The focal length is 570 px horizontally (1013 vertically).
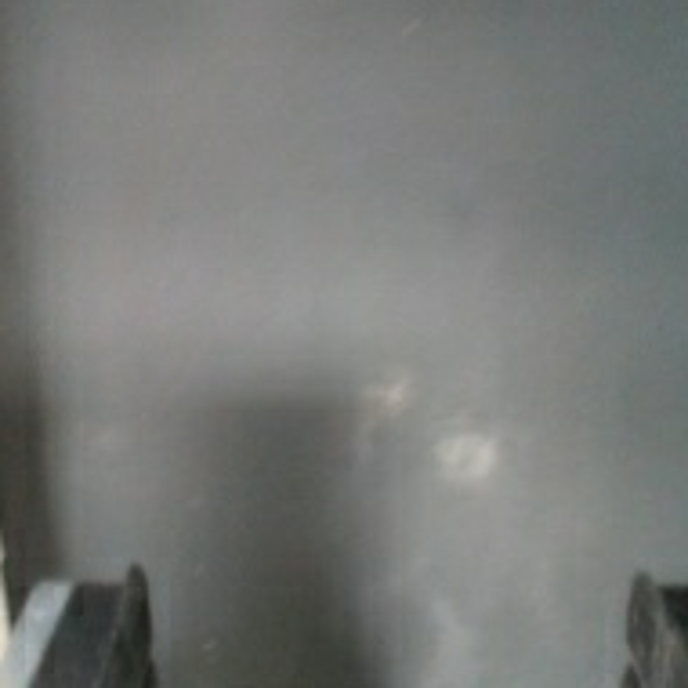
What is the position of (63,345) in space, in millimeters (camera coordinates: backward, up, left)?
(-136, 0, 66)

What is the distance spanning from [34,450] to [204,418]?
1.64 inches

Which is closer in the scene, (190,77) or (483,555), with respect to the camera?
(190,77)

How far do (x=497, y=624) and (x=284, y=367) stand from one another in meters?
0.08

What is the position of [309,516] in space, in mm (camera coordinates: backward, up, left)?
(-153, -26, 9)

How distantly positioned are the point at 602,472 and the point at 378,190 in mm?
78

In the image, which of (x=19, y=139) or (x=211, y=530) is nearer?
(x=19, y=139)

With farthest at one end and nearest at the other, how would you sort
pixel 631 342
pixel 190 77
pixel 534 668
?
pixel 534 668 > pixel 631 342 > pixel 190 77

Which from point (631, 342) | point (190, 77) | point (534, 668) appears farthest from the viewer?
point (534, 668)

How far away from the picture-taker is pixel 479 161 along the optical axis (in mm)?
130

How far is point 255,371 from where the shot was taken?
141 mm

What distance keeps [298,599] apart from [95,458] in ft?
0.19

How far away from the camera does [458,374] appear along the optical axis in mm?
144

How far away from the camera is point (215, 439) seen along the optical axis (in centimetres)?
14.5

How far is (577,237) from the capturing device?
5.37 inches

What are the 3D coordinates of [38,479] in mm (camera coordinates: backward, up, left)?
(-145, -19, 77)

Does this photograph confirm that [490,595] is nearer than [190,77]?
No

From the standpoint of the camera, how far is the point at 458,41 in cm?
12.2

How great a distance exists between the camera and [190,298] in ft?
0.44

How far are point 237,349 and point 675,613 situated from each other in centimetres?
9.5

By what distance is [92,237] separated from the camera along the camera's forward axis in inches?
5.08

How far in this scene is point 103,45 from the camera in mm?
118
